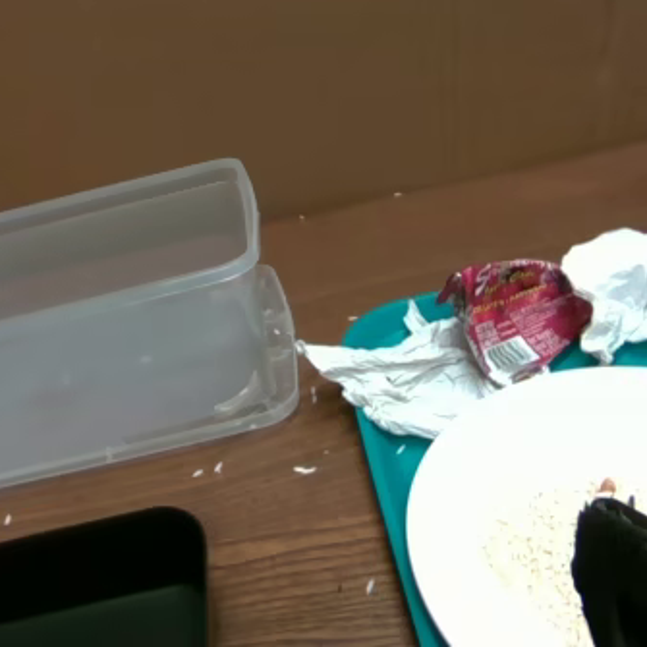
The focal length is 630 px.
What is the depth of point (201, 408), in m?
0.37
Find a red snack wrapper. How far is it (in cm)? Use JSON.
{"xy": [522, 311], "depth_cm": 33.8}
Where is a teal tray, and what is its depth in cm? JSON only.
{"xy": [377, 331], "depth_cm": 40.1}
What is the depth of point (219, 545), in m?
0.30
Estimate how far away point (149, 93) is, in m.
0.56
